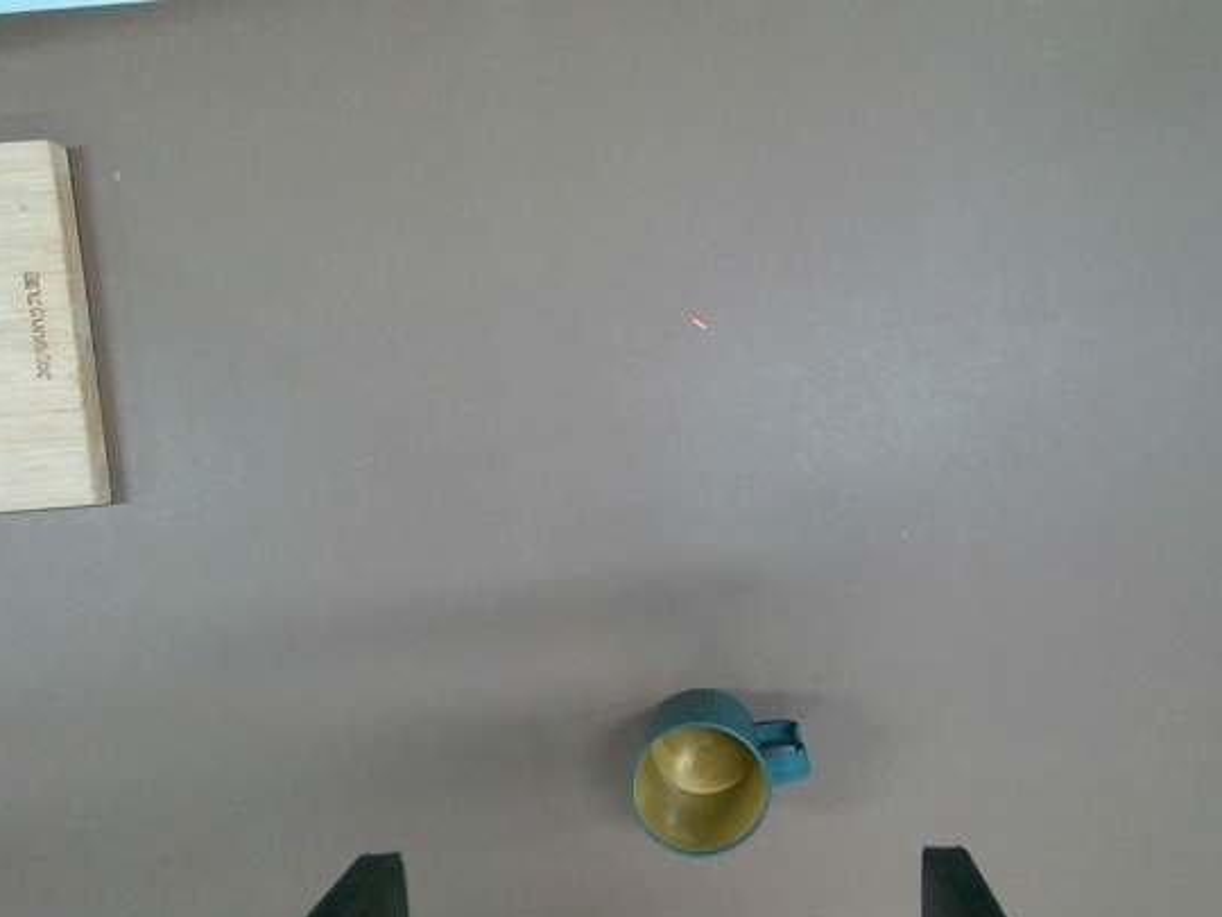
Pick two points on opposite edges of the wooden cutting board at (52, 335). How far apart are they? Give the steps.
Real span ≈ 23.7 cm
Opposite edges: (52, 146), (52, 506)
Span in pixels = 506 − 146 = 360 px
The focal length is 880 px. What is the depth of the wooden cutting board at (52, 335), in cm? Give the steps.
Depth = focal length × real span / span in pixels = 880 × 23.7 / 360 = 57.9 cm
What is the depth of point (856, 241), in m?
0.575
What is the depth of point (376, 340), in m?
0.588
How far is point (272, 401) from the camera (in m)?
0.593
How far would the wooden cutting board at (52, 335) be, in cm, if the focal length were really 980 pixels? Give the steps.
Depth = focal length × real span / span in pixels = 980 × 23.7 / 360 = 64.5 cm
